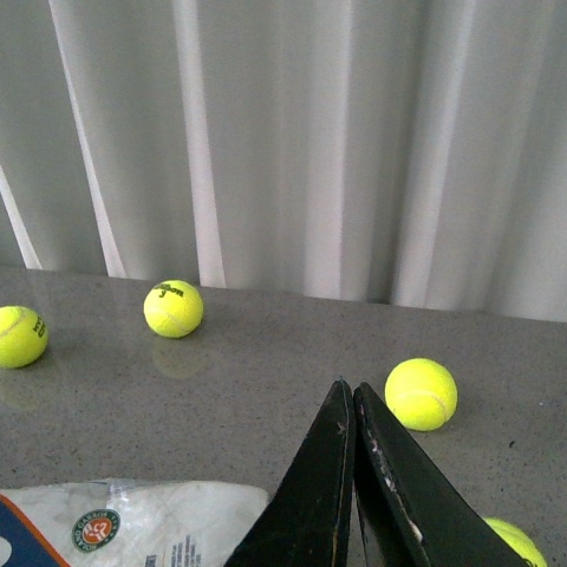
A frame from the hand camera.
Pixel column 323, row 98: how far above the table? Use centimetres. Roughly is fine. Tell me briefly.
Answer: Measured up from the table, pixel column 323, row 98 is at 27 cm.
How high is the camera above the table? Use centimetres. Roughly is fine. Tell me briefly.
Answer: The camera is 35 cm above the table.
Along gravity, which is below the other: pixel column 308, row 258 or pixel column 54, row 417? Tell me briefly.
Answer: Of pixel column 308, row 258 and pixel column 54, row 417, pixel column 54, row 417 is lower.
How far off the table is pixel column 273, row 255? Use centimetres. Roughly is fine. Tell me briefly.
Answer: Relative to the table, the height of pixel column 273, row 255 is 4 cm.
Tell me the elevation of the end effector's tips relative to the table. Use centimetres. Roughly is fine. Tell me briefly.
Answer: The tool tip's height over the table is 28 cm.
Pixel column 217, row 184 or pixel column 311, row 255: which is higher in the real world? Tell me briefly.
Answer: Of pixel column 217, row 184 and pixel column 311, row 255, pixel column 217, row 184 is higher.
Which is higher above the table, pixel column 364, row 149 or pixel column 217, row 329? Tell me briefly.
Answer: Of pixel column 364, row 149 and pixel column 217, row 329, pixel column 364, row 149 is higher.
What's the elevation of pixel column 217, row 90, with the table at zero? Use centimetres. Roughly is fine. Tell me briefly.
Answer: Measured up from the table, pixel column 217, row 90 is at 28 cm.
